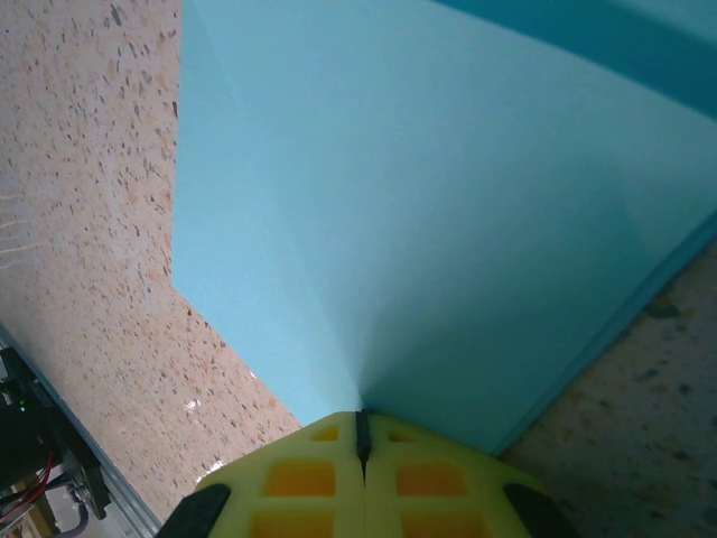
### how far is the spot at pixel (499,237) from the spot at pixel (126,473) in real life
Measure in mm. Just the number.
300

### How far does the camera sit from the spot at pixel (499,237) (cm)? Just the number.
6

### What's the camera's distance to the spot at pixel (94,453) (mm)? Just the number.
326

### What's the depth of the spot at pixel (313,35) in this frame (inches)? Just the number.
3

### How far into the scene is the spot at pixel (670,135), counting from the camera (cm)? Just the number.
4

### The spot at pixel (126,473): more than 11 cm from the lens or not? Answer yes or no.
yes

